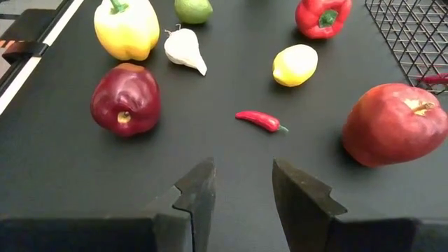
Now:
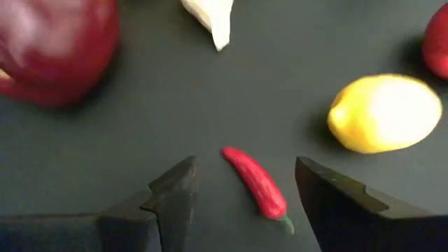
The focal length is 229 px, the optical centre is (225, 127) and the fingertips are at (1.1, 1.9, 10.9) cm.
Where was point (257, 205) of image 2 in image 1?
[265, 129]
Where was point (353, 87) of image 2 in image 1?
[277, 58]
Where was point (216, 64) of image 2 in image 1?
[207, 82]
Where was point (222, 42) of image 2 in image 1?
[204, 70]
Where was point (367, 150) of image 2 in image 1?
[297, 82]
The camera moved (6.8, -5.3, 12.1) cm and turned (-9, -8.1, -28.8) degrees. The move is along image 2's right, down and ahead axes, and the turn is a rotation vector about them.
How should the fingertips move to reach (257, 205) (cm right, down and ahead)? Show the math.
In image 1: (265, 129)
Lens distortion: small
With the camera's turn undone = (265, 129) rotated by (9, 8.1, 28.8) degrees = (301, 122)
Parallax in y = 122 - 205 = -83 px
Pixels from centre = 122 - 127 = -5 px
Depth = (focal length * move down - pixels from centre * move ahead) / parallax = (229 * (-5.3) - (-5) * 12.1) / (-83) = (-1213.7 - (-60.5)) / (-83) = -1153.2 / (-83) = 13.9 cm
Right of the camera = (x - centre x) * depth / focal length = (257 - 225) * 13.9 / 229 = 1.9 cm
Down from the camera = (y - centre y) * depth / focal length = (205 - 127) * 13.9 / 229 = 4.7 cm
From the fingertips = (right, down, depth) - fingertips = (1.9, 4.7, 13.9) - (1.1, 1.9, 10.9) = (0.8, 2.8, 3.0) cm
Is that point where the fingertips would close? no
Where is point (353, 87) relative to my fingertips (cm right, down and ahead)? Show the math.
In image 1: (277, 58)
Lens distortion: small
With the camera's turn undone = (277, 58) rotated by (9, 8.1, 28.8) degrees = (355, 60)
Parallax in y = 60 - 87 = -27 px
Pixels from centre = 60 - 127 = -67 px
Depth = (focal length * move down - pixels from centre * move ahead) / parallax = (229 * (-5.3) - (-67) * 12.1) / (-27) = (-1213.7 - (-810.7)) / (-27) = -403 / (-27) = 14.9 cm
Right of the camera = (x - centre x) * depth / focal length = (353 - 225) * 14.9 / 229 = 8.3 cm
Down from the camera = (y - centre y) * depth / focal length = (87 - 127) * 14.9 / 229 = -2.6 cm
From the fingertips = (right, down, depth) - fingertips = (8.3, -2.6, 14.9) - (1.1, 1.9, 10.9) = (7.2, -4.5, 4.0) cm
Is that point where the fingertips would close? no
